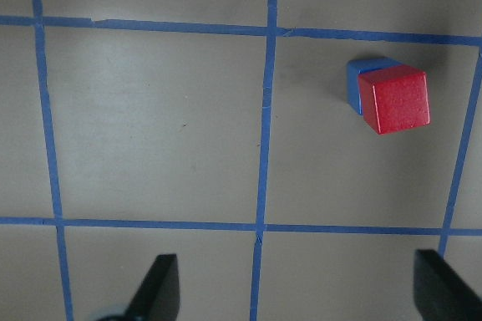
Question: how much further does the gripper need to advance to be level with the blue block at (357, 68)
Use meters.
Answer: Close to 0.251m.

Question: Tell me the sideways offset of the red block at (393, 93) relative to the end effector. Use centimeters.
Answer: It comes to 10.2cm to the right.

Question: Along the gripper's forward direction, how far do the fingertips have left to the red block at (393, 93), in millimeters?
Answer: Around 194mm to go.

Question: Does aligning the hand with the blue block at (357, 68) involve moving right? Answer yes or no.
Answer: yes

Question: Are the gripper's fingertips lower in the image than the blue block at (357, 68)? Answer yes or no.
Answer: Yes.

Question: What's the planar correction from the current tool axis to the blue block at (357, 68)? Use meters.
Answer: Move the gripper 0.082m to the right and 0.084m up.

